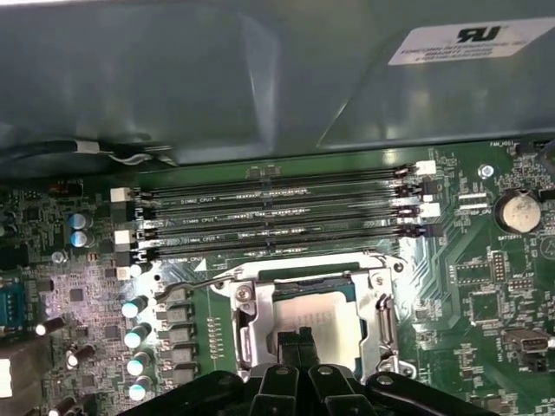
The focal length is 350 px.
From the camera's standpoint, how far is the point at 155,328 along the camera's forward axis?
17.8 centimetres

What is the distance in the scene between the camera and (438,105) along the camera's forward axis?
11.7cm

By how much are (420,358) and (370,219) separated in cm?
7.8

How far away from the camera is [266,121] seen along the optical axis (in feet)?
0.407

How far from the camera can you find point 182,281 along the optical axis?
0.179m

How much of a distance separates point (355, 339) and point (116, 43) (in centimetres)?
16.1

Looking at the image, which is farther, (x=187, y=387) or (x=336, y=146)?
(x=336, y=146)

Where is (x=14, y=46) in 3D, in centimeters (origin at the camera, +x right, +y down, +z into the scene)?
(-5.0, -3.2, 6.6)

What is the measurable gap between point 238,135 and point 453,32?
9.2cm

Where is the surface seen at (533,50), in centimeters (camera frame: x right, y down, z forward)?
(6.0, -3.8, 8.0)

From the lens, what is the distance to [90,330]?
0.583 ft

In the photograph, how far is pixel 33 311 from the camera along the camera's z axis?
17.7cm

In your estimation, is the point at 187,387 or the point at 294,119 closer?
the point at 187,387

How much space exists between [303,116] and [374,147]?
0.235 ft

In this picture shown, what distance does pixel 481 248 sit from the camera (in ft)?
0.599

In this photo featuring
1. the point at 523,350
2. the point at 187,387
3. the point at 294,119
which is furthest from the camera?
the point at 523,350

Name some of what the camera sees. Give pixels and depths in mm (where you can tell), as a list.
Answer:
- thin wire lever [192, 286]
- cpu [316, 307]: 172 mm
- silvery cover [381, 321]: 175 mm

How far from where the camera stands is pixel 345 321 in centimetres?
17.3
